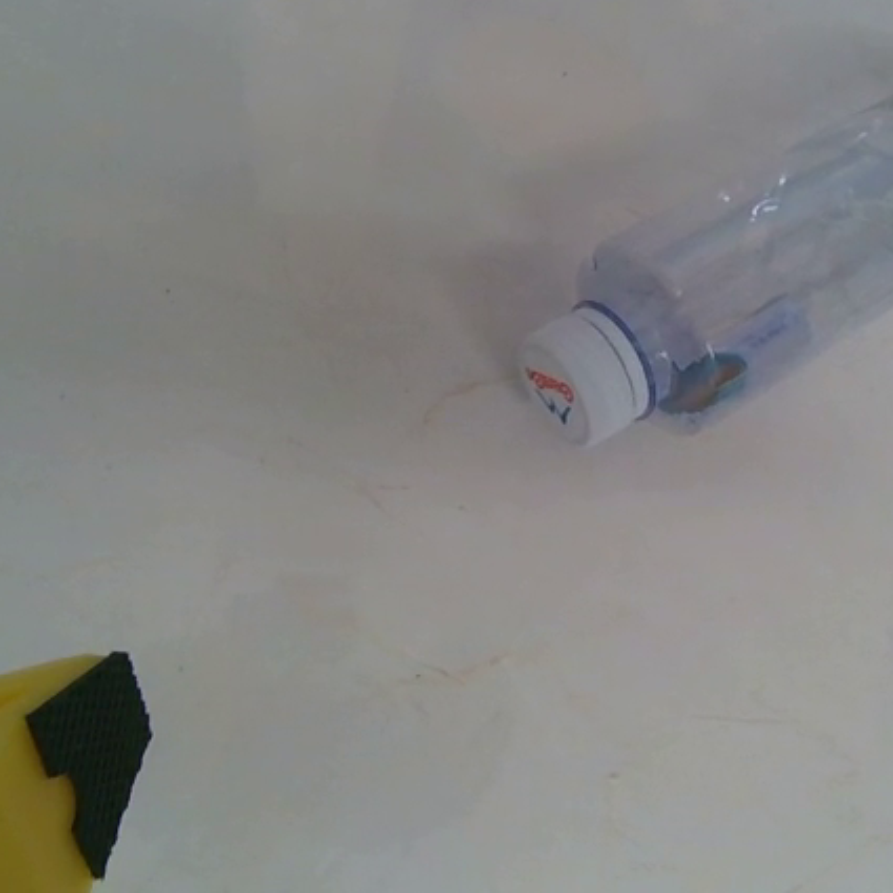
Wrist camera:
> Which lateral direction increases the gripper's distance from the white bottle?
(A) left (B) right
A
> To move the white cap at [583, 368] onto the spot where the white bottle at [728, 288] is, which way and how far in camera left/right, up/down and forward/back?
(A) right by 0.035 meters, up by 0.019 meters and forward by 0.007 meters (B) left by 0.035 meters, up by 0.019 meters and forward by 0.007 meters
A
